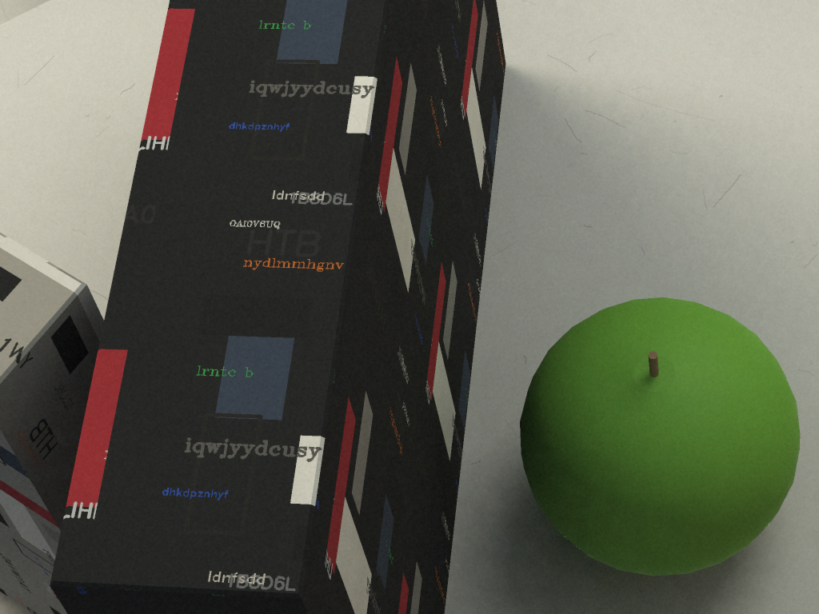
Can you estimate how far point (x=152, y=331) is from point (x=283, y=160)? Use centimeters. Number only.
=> 5.3
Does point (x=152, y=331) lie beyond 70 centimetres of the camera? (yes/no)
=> no
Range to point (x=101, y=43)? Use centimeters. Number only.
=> 82.1
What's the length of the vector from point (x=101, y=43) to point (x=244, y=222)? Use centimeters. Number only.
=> 30.0
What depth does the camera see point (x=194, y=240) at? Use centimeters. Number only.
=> 53.8
